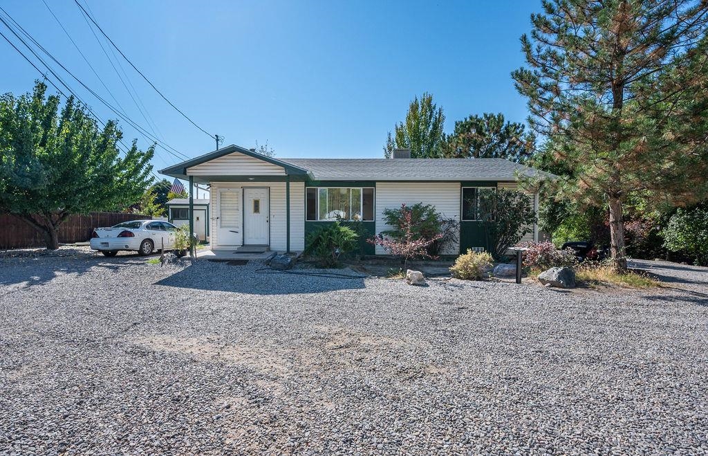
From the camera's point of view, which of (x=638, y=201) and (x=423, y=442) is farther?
(x=638, y=201)

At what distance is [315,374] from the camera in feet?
10.3

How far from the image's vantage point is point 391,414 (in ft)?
8.18

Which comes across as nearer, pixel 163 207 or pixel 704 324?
pixel 704 324

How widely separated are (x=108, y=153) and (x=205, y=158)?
17.7 feet

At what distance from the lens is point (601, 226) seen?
14.0 metres

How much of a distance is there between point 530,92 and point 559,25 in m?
1.55

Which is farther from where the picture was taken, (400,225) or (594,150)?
(400,225)

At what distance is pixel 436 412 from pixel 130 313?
4.59 metres

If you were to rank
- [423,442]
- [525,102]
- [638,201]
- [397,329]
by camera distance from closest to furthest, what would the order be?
1. [423,442]
2. [397,329]
3. [525,102]
4. [638,201]

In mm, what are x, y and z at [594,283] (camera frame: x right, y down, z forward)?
(5201, 1197, 7578)

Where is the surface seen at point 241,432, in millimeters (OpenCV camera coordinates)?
(-731, 1331, 2277)

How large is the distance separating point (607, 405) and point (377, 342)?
83.1 inches

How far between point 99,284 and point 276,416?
6.50 m

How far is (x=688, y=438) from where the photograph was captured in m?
2.25

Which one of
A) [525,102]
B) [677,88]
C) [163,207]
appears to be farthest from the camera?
[163,207]

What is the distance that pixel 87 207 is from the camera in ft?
42.1

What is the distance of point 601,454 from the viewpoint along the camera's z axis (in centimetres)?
208

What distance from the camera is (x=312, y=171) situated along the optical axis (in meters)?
12.6

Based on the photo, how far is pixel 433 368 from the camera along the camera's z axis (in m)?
3.29

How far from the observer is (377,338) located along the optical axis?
4137mm

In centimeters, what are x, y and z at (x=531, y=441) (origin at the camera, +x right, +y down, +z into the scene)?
(112, 134, 221)

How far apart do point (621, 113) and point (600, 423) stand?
6.58 m
